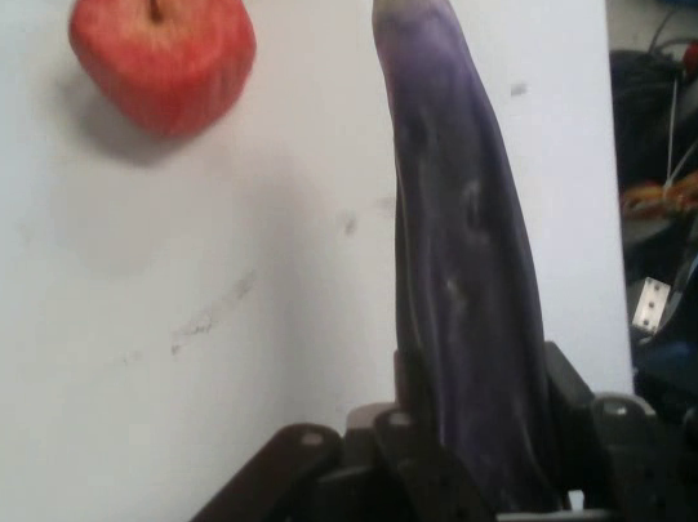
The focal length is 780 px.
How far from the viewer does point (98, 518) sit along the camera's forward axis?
319mm

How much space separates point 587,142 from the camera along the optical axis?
0.376m

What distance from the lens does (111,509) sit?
0.320 meters

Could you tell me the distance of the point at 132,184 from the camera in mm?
351

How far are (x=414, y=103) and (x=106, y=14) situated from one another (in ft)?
0.594

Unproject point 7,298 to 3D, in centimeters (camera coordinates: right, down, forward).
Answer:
(-14.7, 1.6, 33.5)

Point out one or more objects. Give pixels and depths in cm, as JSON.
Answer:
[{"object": "red apple", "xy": [161, 36], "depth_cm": 30.4}, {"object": "eggplant", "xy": [459, 285], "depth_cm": 16.4}]

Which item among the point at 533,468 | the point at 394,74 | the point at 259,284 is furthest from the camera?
the point at 259,284

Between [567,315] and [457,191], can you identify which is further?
[567,315]

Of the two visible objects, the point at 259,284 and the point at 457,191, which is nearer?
the point at 457,191

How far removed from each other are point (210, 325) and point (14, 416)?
0.088 meters

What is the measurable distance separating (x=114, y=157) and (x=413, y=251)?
0.226 metres

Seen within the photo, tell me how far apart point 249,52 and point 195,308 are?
0.112 meters

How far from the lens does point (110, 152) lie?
35.3cm

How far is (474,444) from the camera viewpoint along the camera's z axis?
0.154 m

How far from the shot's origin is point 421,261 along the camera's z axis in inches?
6.50

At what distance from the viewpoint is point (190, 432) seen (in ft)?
1.081

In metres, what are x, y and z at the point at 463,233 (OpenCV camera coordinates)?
(0.024, -0.006, 0.167)
